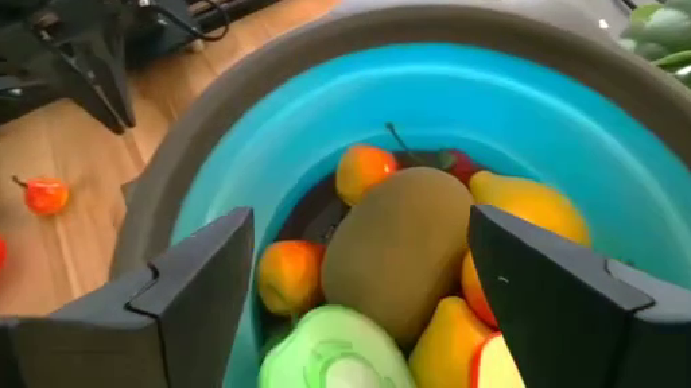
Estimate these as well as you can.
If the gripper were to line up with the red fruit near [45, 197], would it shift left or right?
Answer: left
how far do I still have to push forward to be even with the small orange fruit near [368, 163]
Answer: 8.5 cm
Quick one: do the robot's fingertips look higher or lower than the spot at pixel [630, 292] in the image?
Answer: higher
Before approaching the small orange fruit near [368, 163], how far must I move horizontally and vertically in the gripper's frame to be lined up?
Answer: right by 0.8 cm; down by 2.1 cm
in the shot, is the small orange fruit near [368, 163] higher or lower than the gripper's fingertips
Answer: higher
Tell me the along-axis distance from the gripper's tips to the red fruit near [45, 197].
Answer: 23.4 cm
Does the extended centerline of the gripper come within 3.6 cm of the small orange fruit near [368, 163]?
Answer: yes
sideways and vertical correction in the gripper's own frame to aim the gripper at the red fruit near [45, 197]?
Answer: left by 25.1 cm; down by 11.6 cm
